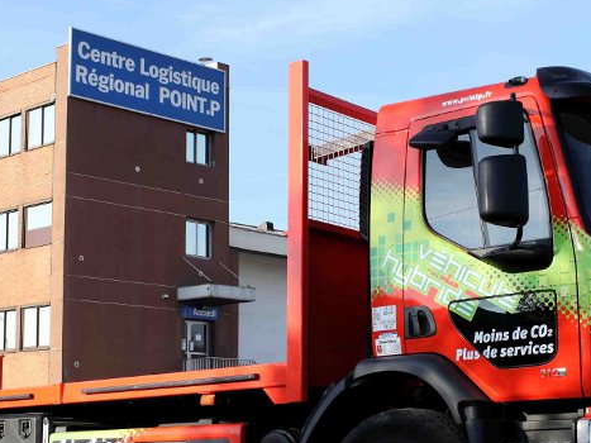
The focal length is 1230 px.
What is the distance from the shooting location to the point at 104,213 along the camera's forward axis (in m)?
40.8

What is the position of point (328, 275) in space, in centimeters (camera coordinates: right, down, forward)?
(22, 35, 807)

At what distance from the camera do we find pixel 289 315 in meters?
7.79

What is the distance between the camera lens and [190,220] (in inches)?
1729

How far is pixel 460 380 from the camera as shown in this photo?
694 centimetres

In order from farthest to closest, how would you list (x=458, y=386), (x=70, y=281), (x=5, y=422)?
(x=70, y=281) > (x=5, y=422) > (x=458, y=386)

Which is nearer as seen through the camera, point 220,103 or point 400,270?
point 400,270

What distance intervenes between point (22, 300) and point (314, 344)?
34.0 m

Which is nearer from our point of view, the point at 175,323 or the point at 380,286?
the point at 380,286

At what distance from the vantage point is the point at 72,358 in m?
39.3

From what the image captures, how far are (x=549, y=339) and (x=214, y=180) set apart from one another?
126 ft

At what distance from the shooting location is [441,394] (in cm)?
694

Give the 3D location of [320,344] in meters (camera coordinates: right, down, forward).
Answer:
(0.16, 0.80, 7.95)

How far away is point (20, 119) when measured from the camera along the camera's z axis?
137 feet

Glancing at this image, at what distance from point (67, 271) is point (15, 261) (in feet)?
8.48

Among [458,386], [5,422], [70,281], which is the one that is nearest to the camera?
[458,386]

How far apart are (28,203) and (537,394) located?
1407 inches

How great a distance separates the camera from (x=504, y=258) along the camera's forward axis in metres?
6.93

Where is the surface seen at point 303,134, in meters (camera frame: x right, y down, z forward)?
(0.05, -0.56, 8.05)

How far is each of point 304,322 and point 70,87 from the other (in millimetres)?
33482

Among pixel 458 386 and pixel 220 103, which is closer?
pixel 458 386

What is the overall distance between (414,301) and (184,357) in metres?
36.5

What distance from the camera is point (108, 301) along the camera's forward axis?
133ft
